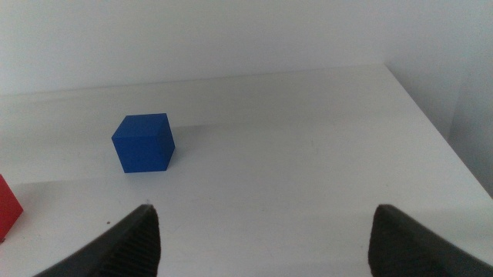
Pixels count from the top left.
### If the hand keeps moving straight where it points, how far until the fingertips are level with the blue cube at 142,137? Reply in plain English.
Projected onto the approach axis, the distance from the fingertips to the blue cube at 142,137 comes to 26.4 cm.

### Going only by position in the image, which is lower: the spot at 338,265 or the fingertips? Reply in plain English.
In the image, the spot at 338,265 appears lower than the fingertips.

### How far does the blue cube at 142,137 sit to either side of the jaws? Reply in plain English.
The left/right displacement of the blue cube at 142,137 relative to the tool tip is 12.3 cm left.

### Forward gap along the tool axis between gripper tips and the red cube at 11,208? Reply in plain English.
Looking down the gripper's axis, the fingertips are behind the red cube at 11,208 by 20.9 cm.

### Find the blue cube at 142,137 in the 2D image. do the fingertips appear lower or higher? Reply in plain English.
In the 2D image, the fingertips appear lower than the blue cube at 142,137.

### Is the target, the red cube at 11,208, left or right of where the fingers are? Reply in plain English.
From the hand's current position, the red cube at 11,208 is to the left.

